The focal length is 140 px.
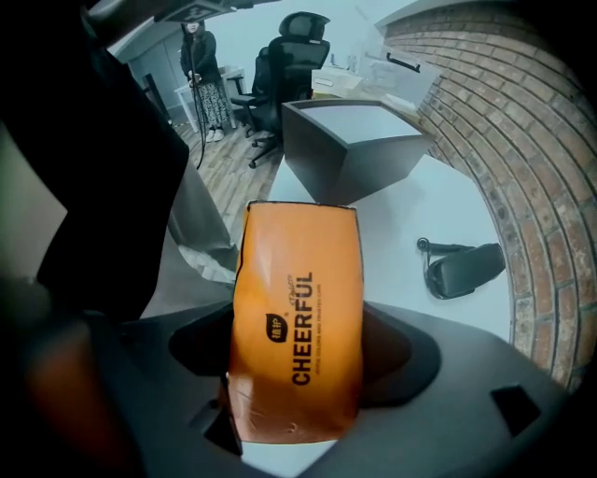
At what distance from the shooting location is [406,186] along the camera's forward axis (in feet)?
0.702

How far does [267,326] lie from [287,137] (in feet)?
0.706

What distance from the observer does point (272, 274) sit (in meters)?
0.086

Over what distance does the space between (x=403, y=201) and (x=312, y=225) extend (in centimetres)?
19.9

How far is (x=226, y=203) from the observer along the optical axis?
1102 mm

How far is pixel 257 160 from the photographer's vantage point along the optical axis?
51.39 inches

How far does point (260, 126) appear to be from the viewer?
911 millimetres

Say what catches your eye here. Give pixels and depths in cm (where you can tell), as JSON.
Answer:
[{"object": "office chair", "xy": [298, 42]}, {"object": "table", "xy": [401, 271], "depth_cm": 15.6}, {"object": "person", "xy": [201, 56]}, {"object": "orange packet", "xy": [297, 317], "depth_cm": 7.9}, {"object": "dark-rimmed box", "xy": [350, 149], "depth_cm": 10.2}]

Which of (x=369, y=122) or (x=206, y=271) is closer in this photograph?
(x=369, y=122)

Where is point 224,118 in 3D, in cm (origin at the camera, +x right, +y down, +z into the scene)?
(-98.4, -156.6, 141.4)

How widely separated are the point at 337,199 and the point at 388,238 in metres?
0.089

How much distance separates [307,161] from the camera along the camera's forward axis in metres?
0.162

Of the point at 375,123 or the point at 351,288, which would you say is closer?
the point at 351,288

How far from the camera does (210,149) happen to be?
1.424 m

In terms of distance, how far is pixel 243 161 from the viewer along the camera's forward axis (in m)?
1.301

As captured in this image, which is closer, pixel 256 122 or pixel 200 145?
pixel 256 122

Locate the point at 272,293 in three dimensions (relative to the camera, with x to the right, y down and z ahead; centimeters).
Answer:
(-1.6, 3.4, 8.0)
